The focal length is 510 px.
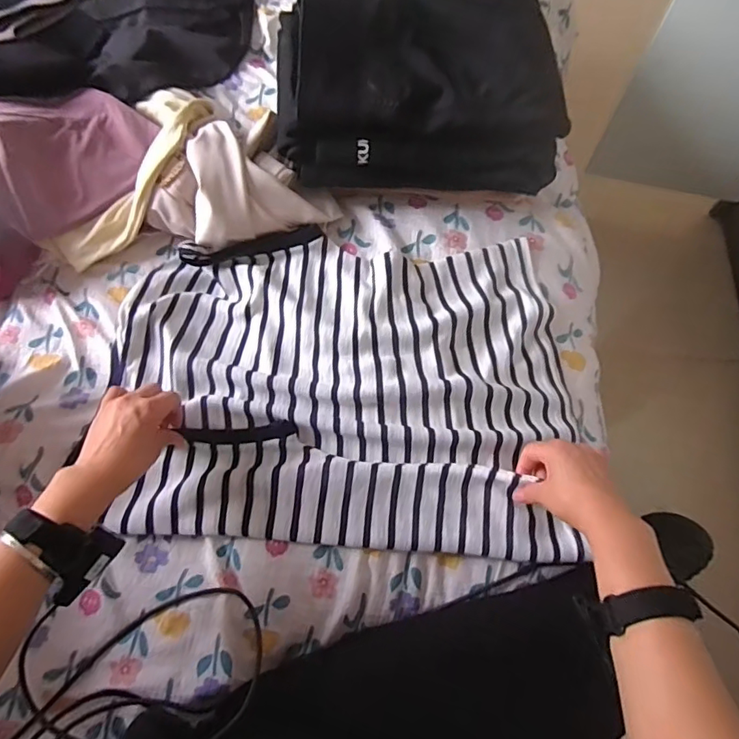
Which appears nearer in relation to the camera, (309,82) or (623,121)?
(309,82)

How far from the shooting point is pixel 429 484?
0.552 meters

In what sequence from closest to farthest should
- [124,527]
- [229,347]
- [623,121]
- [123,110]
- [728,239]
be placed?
[124,527]
[229,347]
[123,110]
[623,121]
[728,239]

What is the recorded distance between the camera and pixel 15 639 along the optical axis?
1.236ft

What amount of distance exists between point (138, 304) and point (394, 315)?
310 millimetres

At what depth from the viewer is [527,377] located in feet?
1.996

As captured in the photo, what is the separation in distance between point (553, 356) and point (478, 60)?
1.128 ft

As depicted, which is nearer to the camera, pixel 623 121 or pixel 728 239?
pixel 623 121

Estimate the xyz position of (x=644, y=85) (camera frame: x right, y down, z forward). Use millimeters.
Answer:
(565, -584, 1083)

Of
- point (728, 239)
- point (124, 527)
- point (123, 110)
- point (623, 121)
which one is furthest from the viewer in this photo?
point (728, 239)

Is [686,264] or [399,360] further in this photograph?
[686,264]

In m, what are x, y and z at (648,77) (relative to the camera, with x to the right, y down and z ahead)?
(0.566, -0.593, 1.067)

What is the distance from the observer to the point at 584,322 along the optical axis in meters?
0.671

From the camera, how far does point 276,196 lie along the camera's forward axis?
24.48 inches

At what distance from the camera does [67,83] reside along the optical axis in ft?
2.358

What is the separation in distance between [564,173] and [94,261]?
2.142 ft

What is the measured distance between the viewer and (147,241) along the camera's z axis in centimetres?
66.7

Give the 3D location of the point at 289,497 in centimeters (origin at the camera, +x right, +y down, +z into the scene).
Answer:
(-8.6, 13.9, 54.3)

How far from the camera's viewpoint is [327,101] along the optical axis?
55.9cm

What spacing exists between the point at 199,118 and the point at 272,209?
0.513ft

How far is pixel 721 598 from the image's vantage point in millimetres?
1137

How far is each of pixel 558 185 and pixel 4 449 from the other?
778 millimetres

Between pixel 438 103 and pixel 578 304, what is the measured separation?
0.303m
